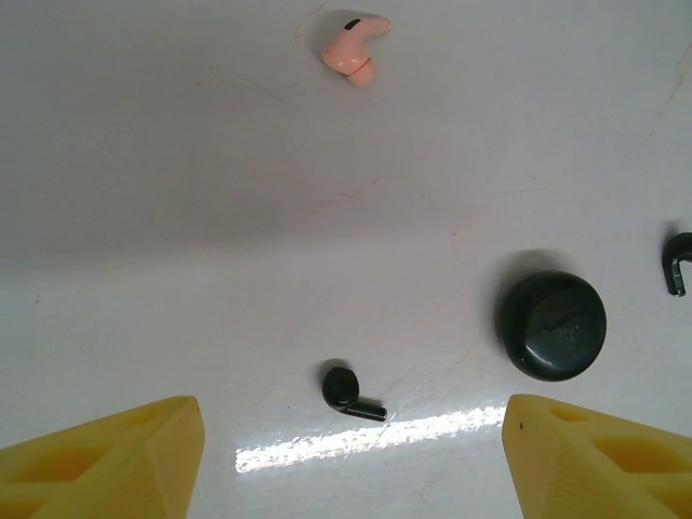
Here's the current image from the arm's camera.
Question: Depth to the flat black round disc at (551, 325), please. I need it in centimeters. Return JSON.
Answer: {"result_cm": 17.9}

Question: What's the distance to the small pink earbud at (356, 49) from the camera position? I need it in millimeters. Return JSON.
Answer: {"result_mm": 160}

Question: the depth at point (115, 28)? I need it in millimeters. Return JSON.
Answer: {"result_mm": 152}

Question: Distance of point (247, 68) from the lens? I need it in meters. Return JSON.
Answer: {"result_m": 0.163}

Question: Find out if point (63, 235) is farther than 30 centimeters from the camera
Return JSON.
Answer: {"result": false}

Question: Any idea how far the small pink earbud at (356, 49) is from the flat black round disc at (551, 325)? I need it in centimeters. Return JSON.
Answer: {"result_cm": 13.7}

